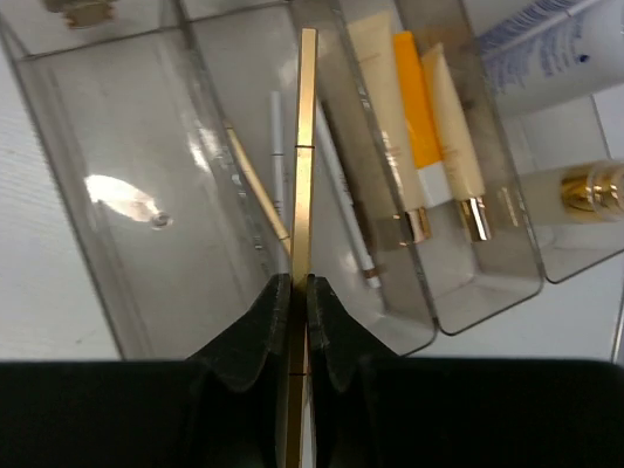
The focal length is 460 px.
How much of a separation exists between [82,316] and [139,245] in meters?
0.050

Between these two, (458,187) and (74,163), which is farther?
(458,187)

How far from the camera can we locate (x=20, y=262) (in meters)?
0.243

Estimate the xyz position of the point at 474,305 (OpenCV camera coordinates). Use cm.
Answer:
(10.1, 4.5, 29.1)

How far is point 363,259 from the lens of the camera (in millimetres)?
301

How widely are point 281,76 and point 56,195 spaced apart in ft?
0.494

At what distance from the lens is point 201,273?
0.898 feet

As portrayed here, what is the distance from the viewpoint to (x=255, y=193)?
0.277 m

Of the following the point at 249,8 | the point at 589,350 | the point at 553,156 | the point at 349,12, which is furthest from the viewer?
the point at 589,350

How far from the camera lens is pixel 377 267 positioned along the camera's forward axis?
0.989 feet

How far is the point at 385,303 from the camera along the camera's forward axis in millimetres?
308

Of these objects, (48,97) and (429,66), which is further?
(429,66)

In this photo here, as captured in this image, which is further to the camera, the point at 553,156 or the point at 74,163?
the point at 553,156

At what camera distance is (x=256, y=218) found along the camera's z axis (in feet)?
0.930

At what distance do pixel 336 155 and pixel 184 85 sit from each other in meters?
0.102

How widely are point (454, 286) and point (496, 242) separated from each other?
0.044m

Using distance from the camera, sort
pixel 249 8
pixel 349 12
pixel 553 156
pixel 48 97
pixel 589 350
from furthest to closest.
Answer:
pixel 589 350 → pixel 553 156 → pixel 349 12 → pixel 249 8 → pixel 48 97

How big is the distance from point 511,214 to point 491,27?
115mm

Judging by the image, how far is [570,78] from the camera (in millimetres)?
237

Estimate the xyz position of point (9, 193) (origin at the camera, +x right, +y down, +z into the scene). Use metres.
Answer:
(-0.163, -0.022, 0.241)

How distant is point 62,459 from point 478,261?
0.330m

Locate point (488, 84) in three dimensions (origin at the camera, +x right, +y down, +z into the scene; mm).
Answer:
(104, -88, 270)

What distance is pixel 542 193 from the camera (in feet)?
0.936
